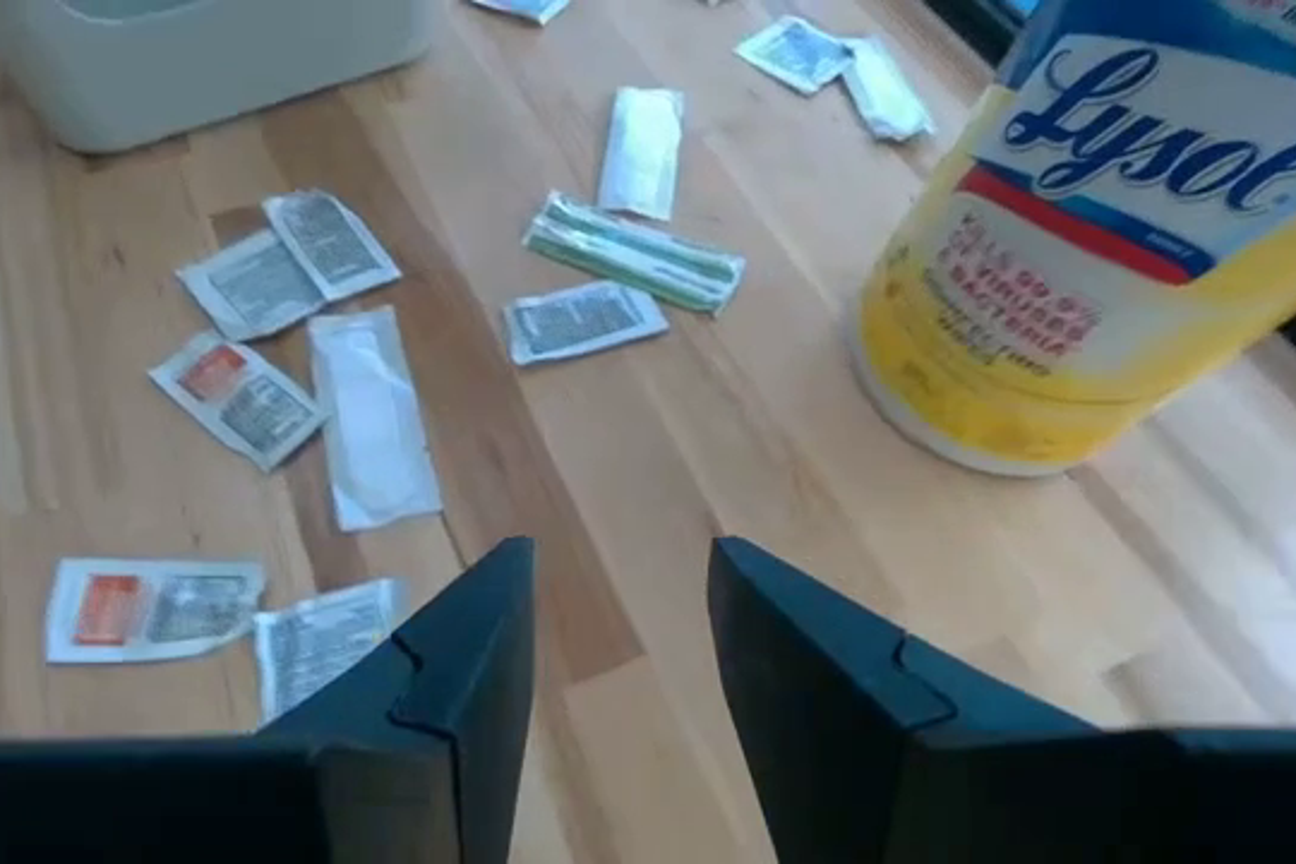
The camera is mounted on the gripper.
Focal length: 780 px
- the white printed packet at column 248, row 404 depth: 11 inches
